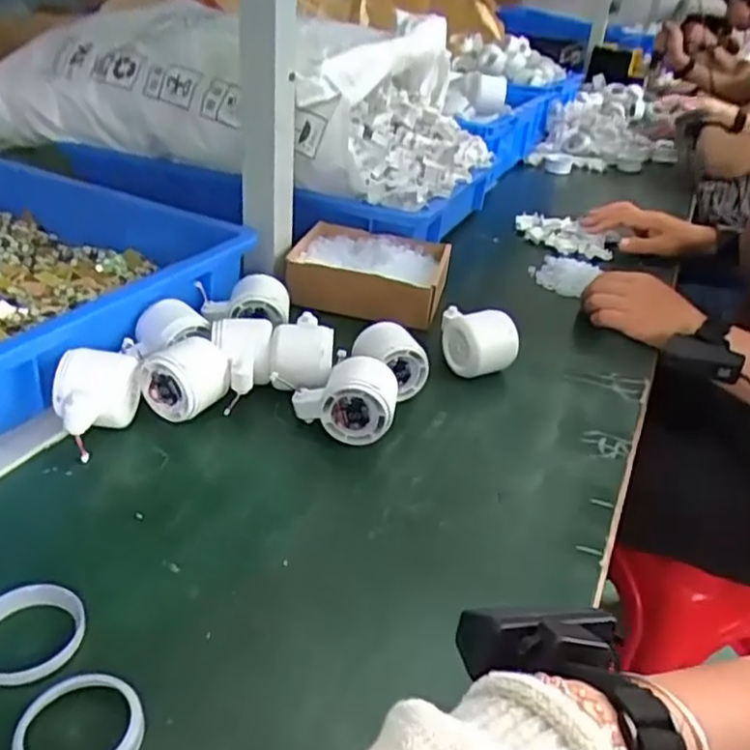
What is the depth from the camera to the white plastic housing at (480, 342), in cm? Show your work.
Edges: (441, 342), (519, 342)
Physical span across the line of sight ≈ 7.4 cm
Apparent span = 519 - 441 = 78 px
Focal length ≈ 690 px
Depth = focal length × physical span / apparent span = 690 × 7.4 / 78 = 65.5 cm
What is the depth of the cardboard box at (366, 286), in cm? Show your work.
Edges: (285, 258), (445, 287)
Physical span across the line of sight ≈ 18.3 cm
Apparent span = √((445 - 285)² + (287 - 258)²) = 163 px
Depth = focal length × physical span / apparent span = 690 × 18.3 / 163 = 77.5 cm
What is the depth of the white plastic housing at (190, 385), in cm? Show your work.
Edges: (147, 404), (222, 351)
Physical span across the line of sight ≈ 7.6 cm
Apparent span = √((222 - 147)² + (404 - 351)²) = 92 px
Depth = focal length × physical span / apparent span = 690 × 7.6 / 92 = 57.0 cm
